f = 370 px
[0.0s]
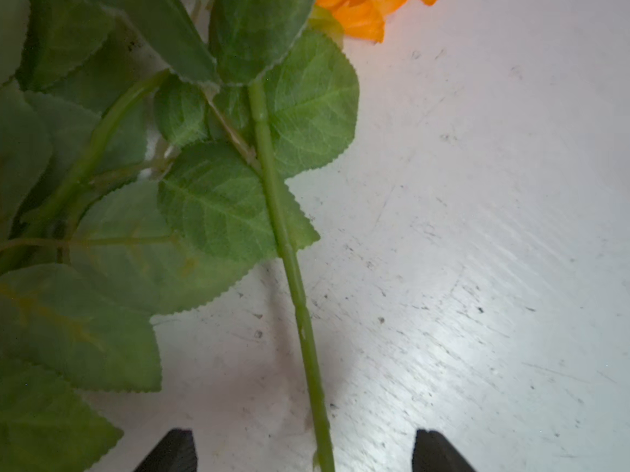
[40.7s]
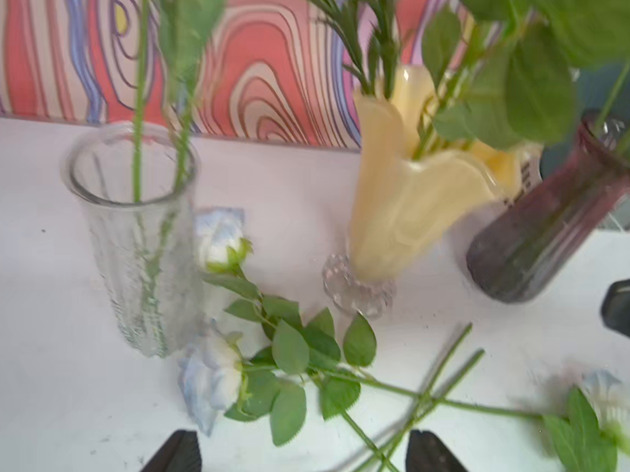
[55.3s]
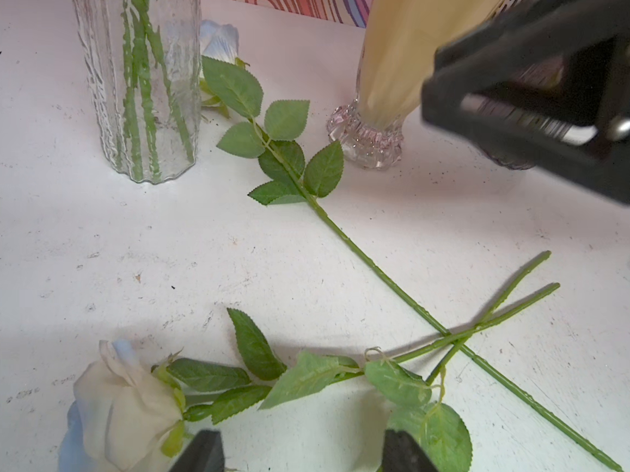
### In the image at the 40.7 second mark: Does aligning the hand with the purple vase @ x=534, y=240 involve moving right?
yep

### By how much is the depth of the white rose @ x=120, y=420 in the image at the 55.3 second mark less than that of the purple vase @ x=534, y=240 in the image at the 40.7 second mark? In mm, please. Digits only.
266

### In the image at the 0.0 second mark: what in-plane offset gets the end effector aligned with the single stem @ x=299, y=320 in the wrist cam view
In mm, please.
0 left, 9 up

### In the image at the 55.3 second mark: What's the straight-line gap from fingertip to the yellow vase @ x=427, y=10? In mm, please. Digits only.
291

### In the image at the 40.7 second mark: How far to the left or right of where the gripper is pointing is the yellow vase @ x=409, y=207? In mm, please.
86 right

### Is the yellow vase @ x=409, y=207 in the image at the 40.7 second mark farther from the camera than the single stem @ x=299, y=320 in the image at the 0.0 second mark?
yep

